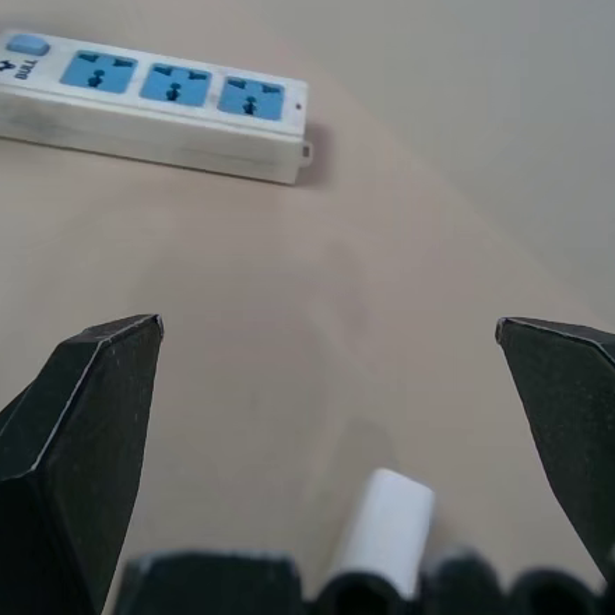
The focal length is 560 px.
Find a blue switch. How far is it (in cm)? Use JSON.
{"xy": [32, 45], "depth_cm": 29.6}
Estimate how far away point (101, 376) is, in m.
0.072
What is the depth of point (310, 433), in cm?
22.4
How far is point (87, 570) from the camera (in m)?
0.065
